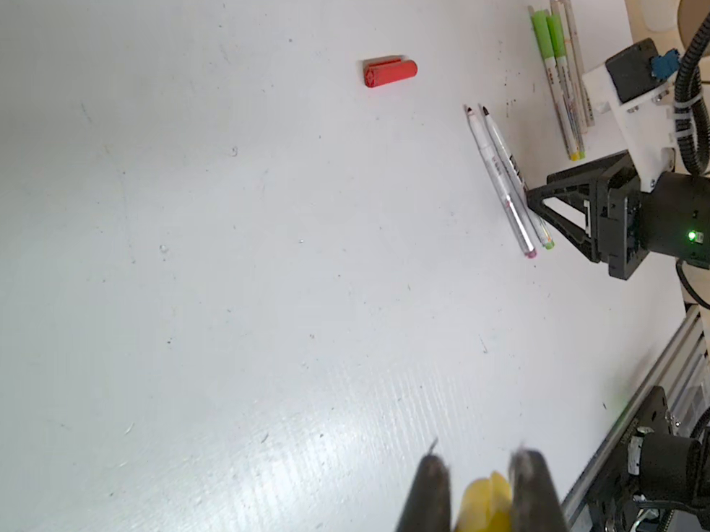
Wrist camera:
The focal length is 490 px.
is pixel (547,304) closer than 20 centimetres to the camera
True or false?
false
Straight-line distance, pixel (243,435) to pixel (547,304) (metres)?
0.270
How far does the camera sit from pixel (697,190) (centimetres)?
27.2
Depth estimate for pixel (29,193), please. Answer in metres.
0.217
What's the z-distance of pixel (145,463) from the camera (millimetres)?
236
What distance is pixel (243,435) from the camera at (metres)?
0.259
